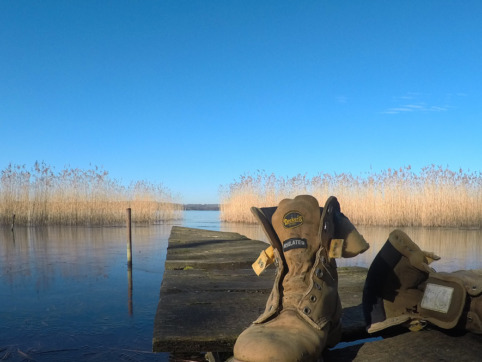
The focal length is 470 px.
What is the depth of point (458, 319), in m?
0.646
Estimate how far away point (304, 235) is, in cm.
62.8
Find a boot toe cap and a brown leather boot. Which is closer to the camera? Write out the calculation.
Boot toe cap: pixel (280, 343), depth ≈ 50.7 cm
Brown leather boot: pixel (297, 296), depth ≈ 60.6 cm
Depths: 50.7 < 60.6
Closer to the camera: boot toe cap
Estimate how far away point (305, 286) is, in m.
0.612
